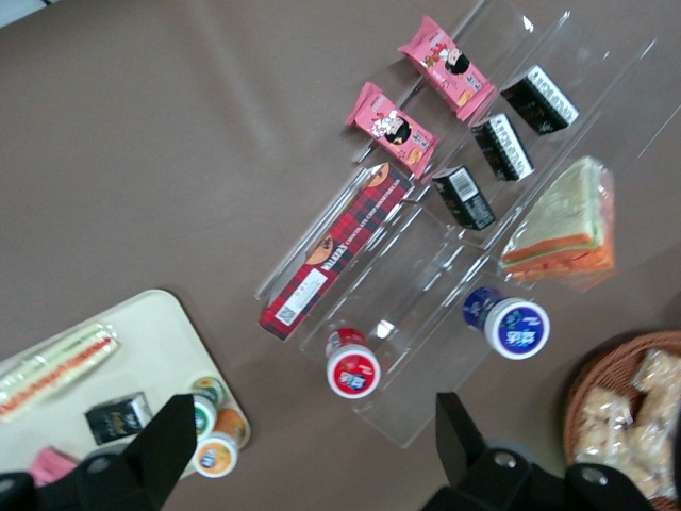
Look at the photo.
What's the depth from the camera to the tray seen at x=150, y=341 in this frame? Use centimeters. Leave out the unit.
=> 57.6
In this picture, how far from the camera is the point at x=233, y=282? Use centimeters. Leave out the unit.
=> 57.7
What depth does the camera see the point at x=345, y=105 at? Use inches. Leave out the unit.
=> 22.0
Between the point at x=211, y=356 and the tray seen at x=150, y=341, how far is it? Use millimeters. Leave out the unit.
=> 86
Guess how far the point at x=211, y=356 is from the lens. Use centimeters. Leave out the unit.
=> 58.7
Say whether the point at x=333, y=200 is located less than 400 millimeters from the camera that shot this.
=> No
